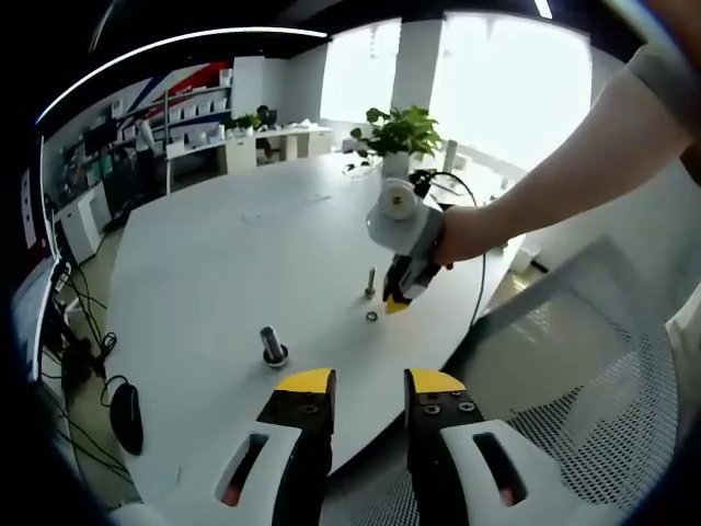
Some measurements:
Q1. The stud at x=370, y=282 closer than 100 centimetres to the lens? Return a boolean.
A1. True

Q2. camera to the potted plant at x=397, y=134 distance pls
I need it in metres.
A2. Its depth is about 0.880 metres.

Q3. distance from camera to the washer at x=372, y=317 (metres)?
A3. The camera is 0.365 metres from the washer at x=372, y=317.

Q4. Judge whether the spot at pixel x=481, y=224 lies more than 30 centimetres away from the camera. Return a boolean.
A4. False

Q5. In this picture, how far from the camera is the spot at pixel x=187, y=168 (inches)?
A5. Its depth is about 129.5 inches.

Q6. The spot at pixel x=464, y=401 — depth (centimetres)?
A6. About 7.6 centimetres.

